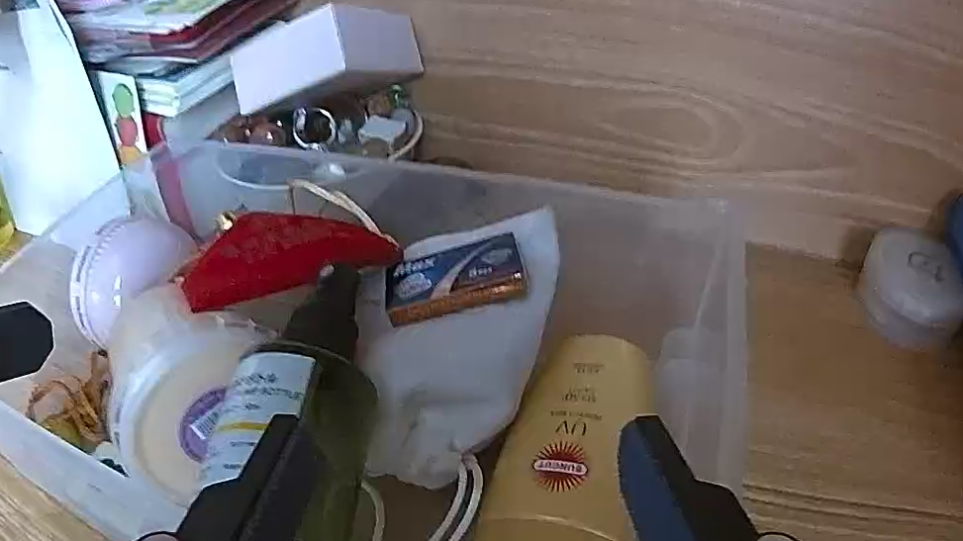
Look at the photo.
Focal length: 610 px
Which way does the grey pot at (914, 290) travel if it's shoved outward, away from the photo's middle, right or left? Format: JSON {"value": "right"}
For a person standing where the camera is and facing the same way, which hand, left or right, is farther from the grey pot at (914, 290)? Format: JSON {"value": "left"}
